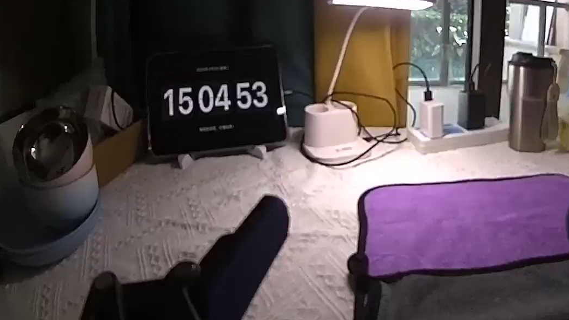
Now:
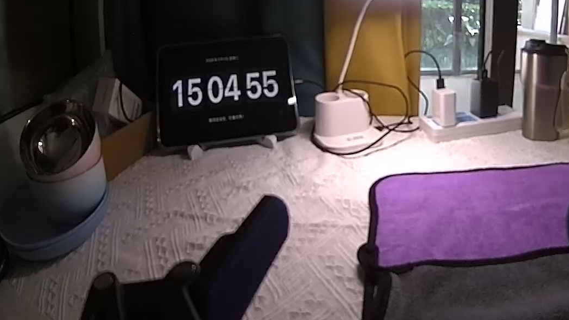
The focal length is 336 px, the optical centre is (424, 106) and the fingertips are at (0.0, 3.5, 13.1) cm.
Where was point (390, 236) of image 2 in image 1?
[379, 246]
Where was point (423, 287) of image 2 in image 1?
[412, 295]
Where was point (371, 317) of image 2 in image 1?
out of view
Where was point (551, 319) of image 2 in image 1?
out of view
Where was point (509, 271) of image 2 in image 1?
[496, 279]
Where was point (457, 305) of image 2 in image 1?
[446, 312]
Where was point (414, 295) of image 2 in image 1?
[404, 302]
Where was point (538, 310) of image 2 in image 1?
[525, 317]
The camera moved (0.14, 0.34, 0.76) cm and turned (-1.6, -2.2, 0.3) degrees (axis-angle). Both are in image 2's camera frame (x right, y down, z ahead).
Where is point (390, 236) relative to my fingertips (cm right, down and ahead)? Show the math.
Same point in image 1: (379, 246)
Lens distortion: small
Without the rotation = (379, 246) rotated by (1.6, 2.2, -0.3) degrees = (393, 235)
Shift in x = 393 - 390 = 3 px, too small to triangulate
Depth by eye ≈ 30.6 cm
Right of the camera ≈ -3.3 cm
Down from the camera ≈ 12.6 cm
Offset = (right, down, depth) - fingertips = (-3.3, 12.6, 30.6) - (0.0, 3.5, 13.1) = (-3.3, 9.1, 17.5) cm
Is that point where the fingertips would close? no
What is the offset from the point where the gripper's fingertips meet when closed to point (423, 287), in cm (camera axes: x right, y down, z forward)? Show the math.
Same point in image 1: (412, 295)
Lens distortion: too large to triangulate
Depth by eye ≈ 23.3 cm
Right of the camera ≈ -0.1 cm
Down from the camera ≈ 14.0 cm
Offset = (right, down, depth) - fingertips = (-0.1, 14.0, 23.3) - (0.0, 3.5, 13.1) = (-0.1, 10.5, 10.2) cm
Is that point where the fingertips would close? no
